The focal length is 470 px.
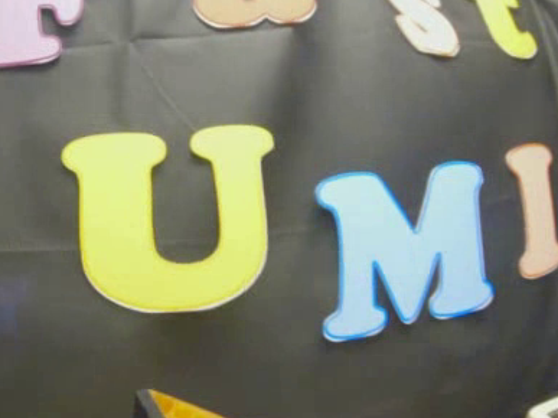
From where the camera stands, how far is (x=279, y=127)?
2.674 feet

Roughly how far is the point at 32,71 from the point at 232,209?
459 mm

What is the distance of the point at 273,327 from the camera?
2.456ft

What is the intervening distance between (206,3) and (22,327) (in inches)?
30.27

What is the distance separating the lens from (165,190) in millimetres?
733

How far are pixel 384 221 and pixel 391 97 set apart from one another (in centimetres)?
27.1

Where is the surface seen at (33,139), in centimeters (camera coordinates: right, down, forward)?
(-40.7, -13.6, 68.3)

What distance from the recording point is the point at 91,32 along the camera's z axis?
75.9 cm

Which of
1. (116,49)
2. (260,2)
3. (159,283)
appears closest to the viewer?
(159,283)

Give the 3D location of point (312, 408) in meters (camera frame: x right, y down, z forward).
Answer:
(0.097, 0.380, 0.749)

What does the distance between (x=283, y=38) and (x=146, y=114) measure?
33.2 centimetres

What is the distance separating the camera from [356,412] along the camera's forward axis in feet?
2.528

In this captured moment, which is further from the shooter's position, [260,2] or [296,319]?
[260,2]

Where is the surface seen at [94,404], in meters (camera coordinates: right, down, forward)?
(-0.259, 0.365, 0.644)

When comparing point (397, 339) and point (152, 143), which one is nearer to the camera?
point (152, 143)

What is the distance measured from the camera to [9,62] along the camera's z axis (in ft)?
2.287

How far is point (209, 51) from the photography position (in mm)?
812

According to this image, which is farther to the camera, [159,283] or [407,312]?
[407,312]

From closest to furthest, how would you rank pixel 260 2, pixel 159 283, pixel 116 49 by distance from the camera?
1. pixel 159 283
2. pixel 116 49
3. pixel 260 2

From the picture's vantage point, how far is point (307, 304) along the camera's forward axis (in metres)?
0.771

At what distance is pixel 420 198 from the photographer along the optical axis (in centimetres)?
86.3

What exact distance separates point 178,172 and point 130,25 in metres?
0.346

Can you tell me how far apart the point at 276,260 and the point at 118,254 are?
0.259 meters
